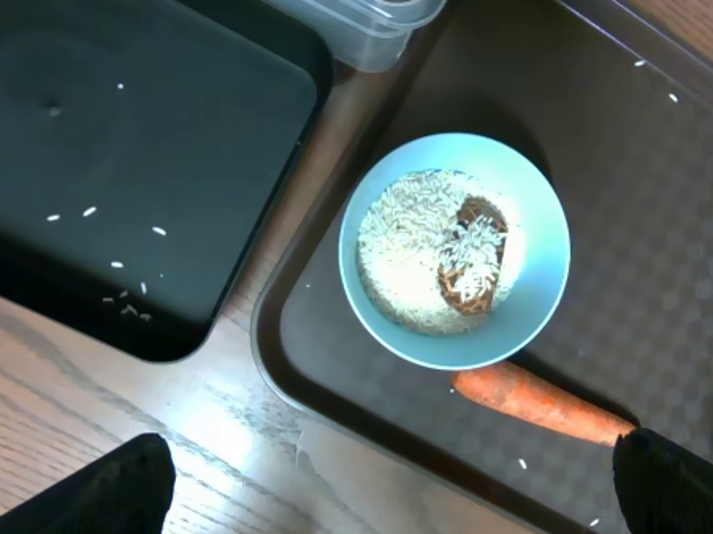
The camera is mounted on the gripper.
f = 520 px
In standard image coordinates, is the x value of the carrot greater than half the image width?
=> yes
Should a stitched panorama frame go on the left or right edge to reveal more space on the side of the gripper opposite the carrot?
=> left
